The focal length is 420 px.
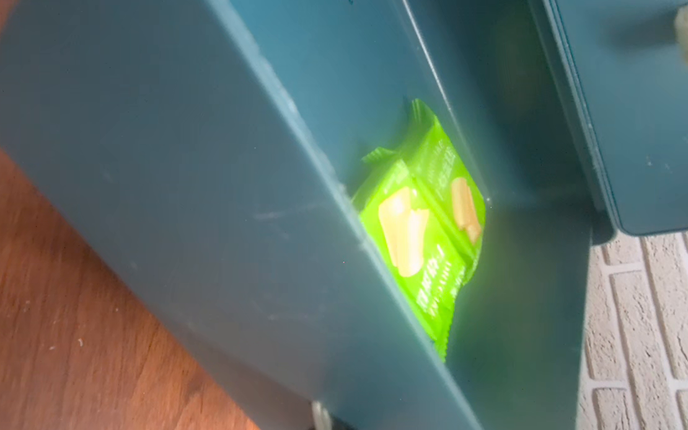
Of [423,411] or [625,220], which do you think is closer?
[423,411]

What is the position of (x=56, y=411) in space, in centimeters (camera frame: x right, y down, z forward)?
(-9.7, 6.2, 13.8)

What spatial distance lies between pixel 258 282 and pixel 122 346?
0.11 metres

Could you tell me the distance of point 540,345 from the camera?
0.20m

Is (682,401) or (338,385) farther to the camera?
(682,401)

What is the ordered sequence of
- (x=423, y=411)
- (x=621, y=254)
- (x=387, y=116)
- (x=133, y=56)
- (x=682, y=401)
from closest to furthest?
(x=133, y=56)
(x=423, y=411)
(x=387, y=116)
(x=682, y=401)
(x=621, y=254)

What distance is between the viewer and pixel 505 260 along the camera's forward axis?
0.23 metres

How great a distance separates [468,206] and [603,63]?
3.62 inches

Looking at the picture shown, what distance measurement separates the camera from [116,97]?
0.06 m

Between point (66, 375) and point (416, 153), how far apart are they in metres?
0.16

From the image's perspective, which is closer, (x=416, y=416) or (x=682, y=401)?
(x=416, y=416)

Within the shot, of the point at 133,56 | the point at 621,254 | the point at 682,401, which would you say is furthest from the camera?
the point at 621,254

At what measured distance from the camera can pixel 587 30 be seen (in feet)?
0.50

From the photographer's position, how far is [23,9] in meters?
0.06

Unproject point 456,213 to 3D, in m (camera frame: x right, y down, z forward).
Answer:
(0.058, -0.001, 0.219)

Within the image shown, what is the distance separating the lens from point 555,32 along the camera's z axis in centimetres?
15.6

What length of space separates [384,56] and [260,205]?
5.50 inches

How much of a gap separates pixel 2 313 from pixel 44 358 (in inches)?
0.76

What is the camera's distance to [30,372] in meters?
0.13

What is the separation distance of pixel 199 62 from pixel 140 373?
14.7 cm

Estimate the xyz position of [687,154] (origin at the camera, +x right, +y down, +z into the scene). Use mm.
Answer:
(139, -23, 174)

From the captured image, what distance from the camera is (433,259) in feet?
0.68

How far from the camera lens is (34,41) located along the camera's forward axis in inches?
2.44
